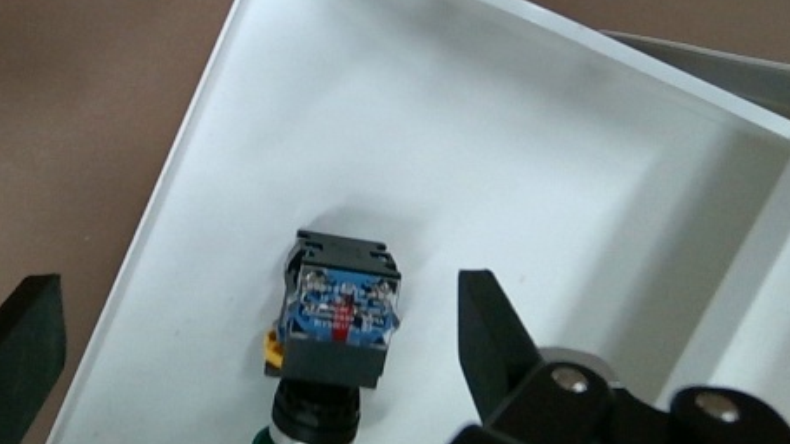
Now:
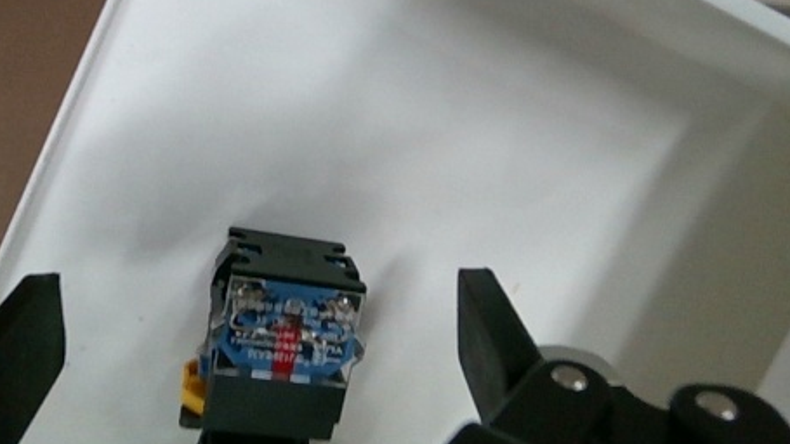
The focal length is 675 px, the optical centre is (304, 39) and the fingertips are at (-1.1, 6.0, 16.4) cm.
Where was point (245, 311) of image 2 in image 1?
[312, 292]
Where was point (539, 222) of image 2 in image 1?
[541, 227]
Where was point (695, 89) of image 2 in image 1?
[663, 122]
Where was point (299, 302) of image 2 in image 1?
[351, 285]
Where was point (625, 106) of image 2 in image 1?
[609, 135]
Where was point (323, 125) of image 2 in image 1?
[369, 151]
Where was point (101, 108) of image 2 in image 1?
[202, 143]
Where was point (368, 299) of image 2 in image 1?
[405, 283]
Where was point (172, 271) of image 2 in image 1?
[255, 263]
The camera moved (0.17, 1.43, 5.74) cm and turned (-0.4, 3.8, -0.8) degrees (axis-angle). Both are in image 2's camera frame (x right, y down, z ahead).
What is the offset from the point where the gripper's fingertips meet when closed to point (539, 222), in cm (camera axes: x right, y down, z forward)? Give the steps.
Same point in image 1: (541, 227)
Lens distortion: small
With the camera's turn undone = (541, 227) rotated by (0.4, -3.8, 0.8) degrees = (489, 221)
Shift in x = 489 - 539 = -50 px
Pixels from centre = 489 - 304 = 185 px
Depth = (focal length * move right - pixels from centre * move ahead) / shift = (675 * 0.17 - 185 * 5.74) / (-50) = (114.75 - 1061.9) / (-50) = -947.15 / (-50) = 18.9 cm
Right of the camera = (x - centre x) * depth / focal length = (539 - 304) * 18.9 / 675 = 6.6 cm
Down from the camera = (y - centre y) * depth / focal length = (222 - 39) * 18.9 / 675 = 5.1 cm
From the fingertips = (right, down, depth) - fingertips = (6.6, 5.1, 18.9) - (-1.1, 6.0, 16.4) = (7.7, -0.9, 2.5) cm
Between the fingers? no
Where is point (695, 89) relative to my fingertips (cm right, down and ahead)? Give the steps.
Same point in image 1: (663, 122)
Lens distortion: small
With the camera's turn undone = (663, 122) rotated by (0.4, -3.8, 0.8) degrees = (606, 119)
Shift in x = 606 - 695 = -89 px
Pixels from centre = 606 - 304 = 302 px
Depth = (focal length * move right - pixels from centre * move ahead) / shift = (675 * 0.17 - 302 * 5.74) / (-89) = (114.75 - 1733.48) / (-89) = -1618.73 / (-89) = 18.2 cm
Right of the camera ~ 10.7 cm
Down from the camera ~ 1.4 cm
From the fingertips = (right, down, depth) - fingertips = (10.7, 1.4, 18.2) - (-1.1, 6.0, 16.4) = (11.8, -4.6, 1.8) cm
Between the fingers? no
